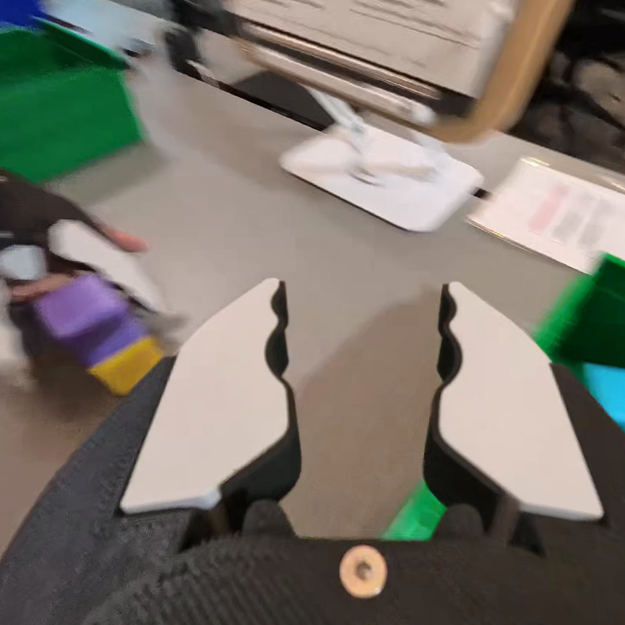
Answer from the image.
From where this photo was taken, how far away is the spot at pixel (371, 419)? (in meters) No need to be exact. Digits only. 0.30
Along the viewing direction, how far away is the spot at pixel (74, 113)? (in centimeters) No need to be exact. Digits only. 50
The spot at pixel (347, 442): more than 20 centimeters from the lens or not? Yes.
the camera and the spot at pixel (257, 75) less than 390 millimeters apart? No.
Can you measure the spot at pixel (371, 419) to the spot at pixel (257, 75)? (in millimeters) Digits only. 676
